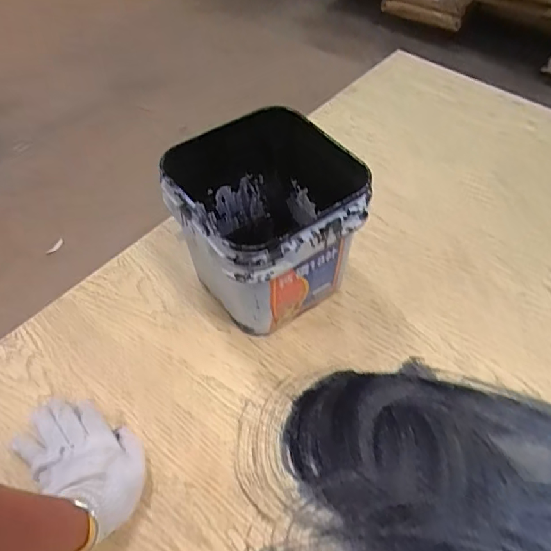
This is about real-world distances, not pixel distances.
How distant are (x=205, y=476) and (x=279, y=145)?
43.5 centimetres

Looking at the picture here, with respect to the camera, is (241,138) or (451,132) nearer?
(241,138)

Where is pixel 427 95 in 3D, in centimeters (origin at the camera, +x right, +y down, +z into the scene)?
(31.5, -37.2, 101.6)

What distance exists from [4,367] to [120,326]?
0.157 meters

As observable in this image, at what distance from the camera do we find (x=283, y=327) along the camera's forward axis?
68.4 centimetres

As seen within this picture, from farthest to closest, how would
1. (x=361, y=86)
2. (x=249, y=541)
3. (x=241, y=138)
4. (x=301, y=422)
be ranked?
(x=361, y=86) → (x=241, y=138) → (x=301, y=422) → (x=249, y=541)

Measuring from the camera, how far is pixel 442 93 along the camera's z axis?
1.008m

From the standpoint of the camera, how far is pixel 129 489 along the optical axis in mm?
522

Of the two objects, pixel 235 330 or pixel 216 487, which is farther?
pixel 235 330

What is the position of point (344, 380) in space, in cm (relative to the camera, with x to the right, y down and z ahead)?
(8.9, 13.6, 63.3)

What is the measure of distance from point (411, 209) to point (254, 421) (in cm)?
44.1

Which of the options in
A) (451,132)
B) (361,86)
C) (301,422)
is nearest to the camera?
(301,422)

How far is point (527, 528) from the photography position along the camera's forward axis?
0.519 m

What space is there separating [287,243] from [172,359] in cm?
24.4

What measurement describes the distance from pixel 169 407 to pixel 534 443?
439 mm

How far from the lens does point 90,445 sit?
55.3 cm

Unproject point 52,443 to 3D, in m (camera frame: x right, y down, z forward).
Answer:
(-0.257, 0.193, 0.566)

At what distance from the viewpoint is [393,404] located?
0.611 metres

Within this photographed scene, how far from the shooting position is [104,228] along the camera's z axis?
1782 millimetres

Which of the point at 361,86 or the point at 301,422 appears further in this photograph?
the point at 361,86

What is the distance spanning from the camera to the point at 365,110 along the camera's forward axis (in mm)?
1009

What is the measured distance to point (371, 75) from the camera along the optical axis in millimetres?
1083

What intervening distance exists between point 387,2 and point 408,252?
6.933 ft
